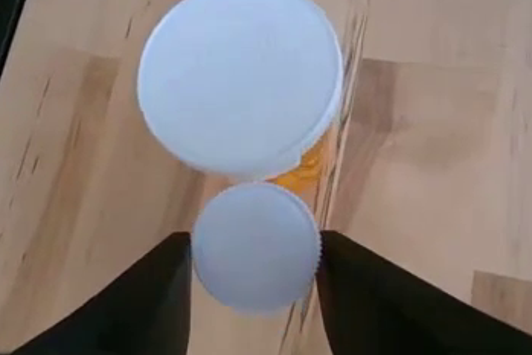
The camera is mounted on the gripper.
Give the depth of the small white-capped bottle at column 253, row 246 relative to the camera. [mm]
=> 98mm
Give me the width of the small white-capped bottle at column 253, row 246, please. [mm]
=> 26mm
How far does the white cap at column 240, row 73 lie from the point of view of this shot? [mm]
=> 98mm
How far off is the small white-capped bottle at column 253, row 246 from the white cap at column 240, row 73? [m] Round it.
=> 0.03m
